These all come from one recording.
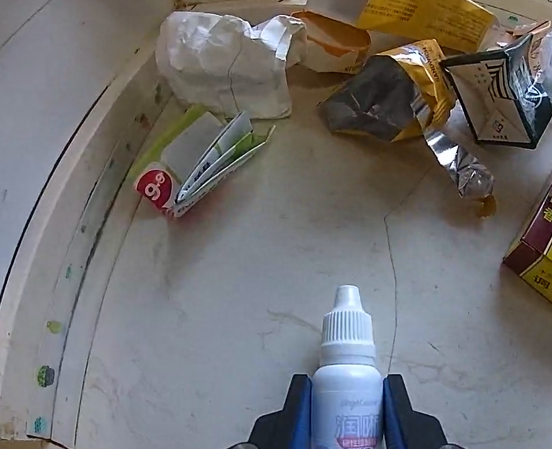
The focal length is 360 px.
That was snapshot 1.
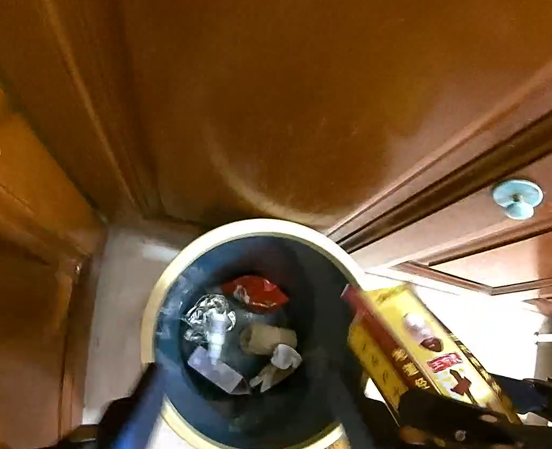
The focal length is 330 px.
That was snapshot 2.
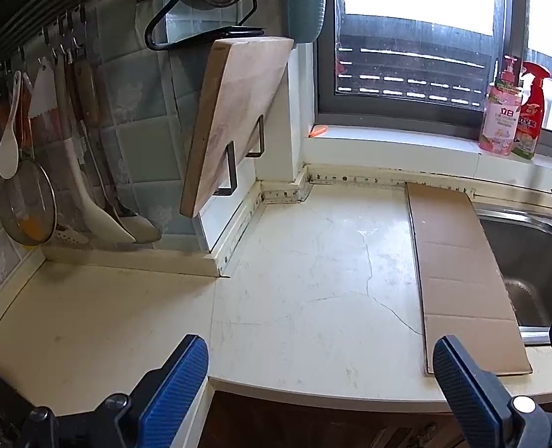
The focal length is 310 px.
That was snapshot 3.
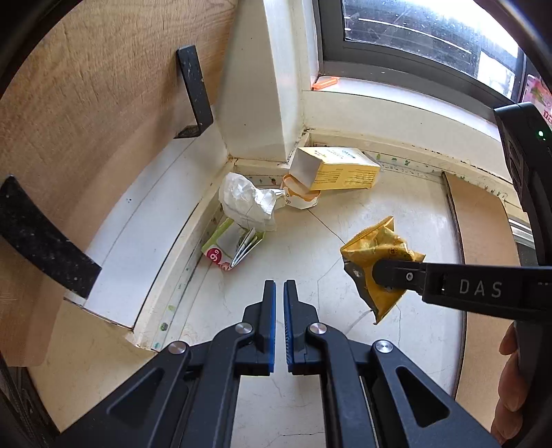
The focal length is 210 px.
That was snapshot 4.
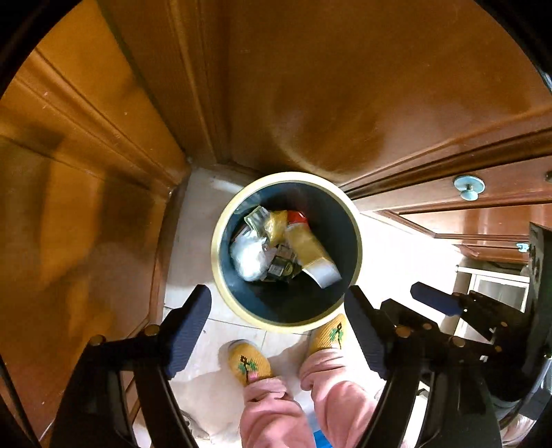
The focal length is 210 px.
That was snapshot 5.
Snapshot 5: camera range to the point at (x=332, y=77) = 11.1 centimetres
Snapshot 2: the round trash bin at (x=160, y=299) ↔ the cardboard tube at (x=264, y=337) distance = 25.2 centimetres
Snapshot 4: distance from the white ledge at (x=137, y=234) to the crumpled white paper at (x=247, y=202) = 11.9 centimetres
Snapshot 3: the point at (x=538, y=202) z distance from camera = 63.0 centimetres
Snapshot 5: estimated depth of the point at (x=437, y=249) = 64.4 centimetres
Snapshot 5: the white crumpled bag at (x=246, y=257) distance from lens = 41.8 centimetres
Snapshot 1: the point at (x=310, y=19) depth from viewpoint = 18.1 centimetres
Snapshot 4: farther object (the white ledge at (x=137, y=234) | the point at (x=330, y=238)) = the point at (x=330, y=238)
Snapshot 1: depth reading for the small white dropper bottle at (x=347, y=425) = 9.1 centimetres
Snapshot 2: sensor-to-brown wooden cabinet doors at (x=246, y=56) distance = 14.2 centimetres
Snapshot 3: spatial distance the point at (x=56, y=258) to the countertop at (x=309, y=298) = 61.1 centimetres
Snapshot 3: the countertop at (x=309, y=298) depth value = 46.0 centimetres
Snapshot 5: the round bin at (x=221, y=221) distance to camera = 27.1 centimetres
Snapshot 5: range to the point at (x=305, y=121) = 18.0 centimetres
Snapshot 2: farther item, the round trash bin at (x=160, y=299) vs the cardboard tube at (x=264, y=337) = the cardboard tube
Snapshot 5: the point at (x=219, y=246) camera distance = 27.9 centimetres
